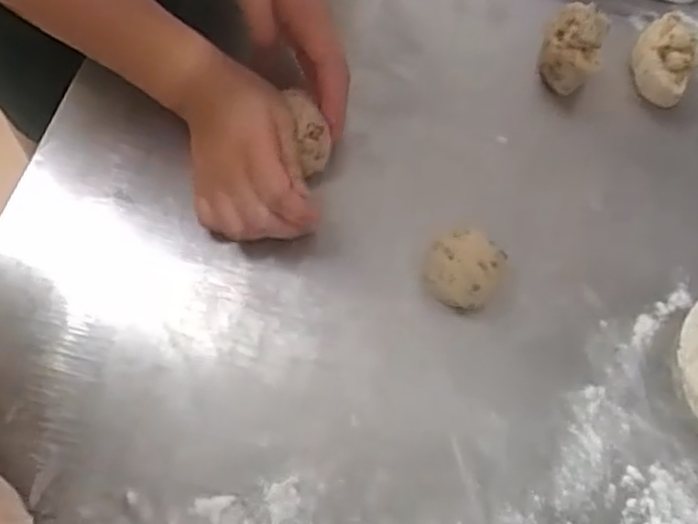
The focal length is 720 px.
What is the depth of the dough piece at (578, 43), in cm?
55.8
